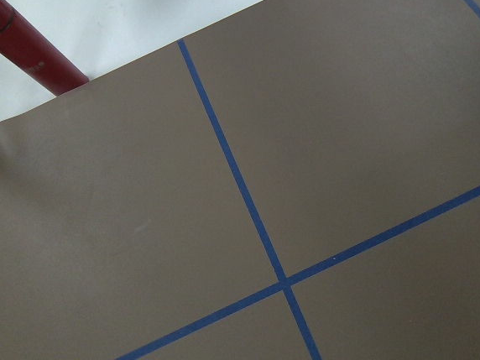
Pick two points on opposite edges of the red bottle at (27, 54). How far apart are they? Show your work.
Physical span ≈ 5.5 cm
Edge pixels: (17, 66), (45, 37)
Span in the image = √((45 − 17)² + (66 − 37)²) = 40 px
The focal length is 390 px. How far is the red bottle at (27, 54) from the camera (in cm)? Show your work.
Depth = focal length × physical span ÷ span in the image = 390 × 5.5 ÷ 40 = 53.6 cm
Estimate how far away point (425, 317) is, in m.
0.423
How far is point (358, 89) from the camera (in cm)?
52.8
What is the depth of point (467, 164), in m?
0.472
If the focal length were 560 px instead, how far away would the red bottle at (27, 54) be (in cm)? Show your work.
Depth = focal length × physical span ÷ span in the image = 560 × 5.5 ÷ 40 = 77.0 cm
